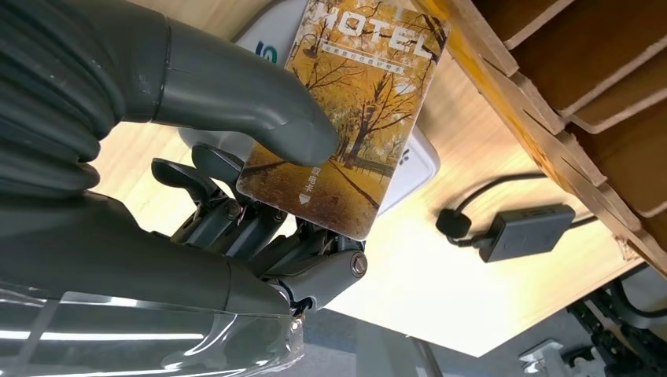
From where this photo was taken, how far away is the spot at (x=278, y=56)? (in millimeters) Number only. 175
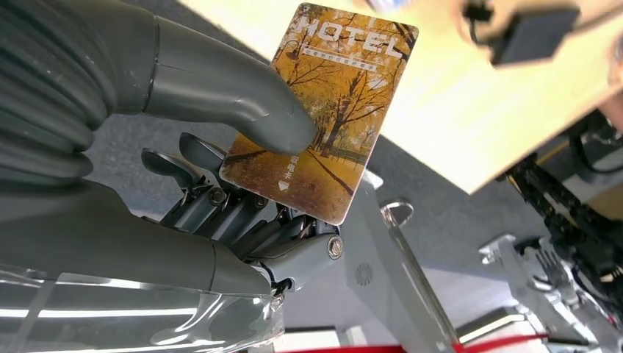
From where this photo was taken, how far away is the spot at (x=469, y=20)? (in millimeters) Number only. 296
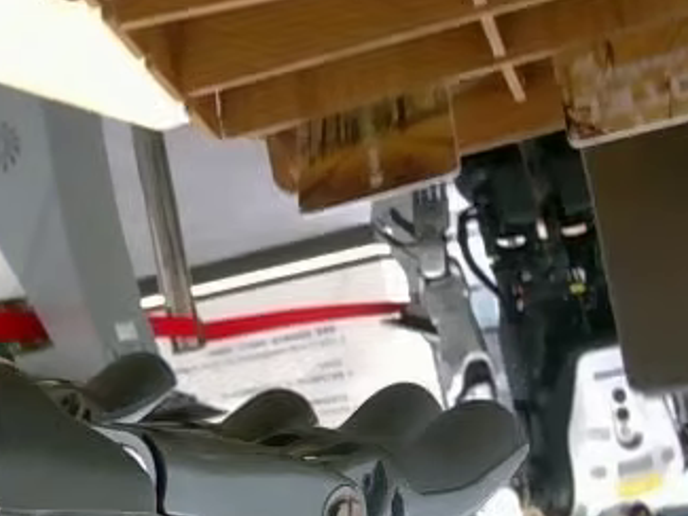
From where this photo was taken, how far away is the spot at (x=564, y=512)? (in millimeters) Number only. 2719
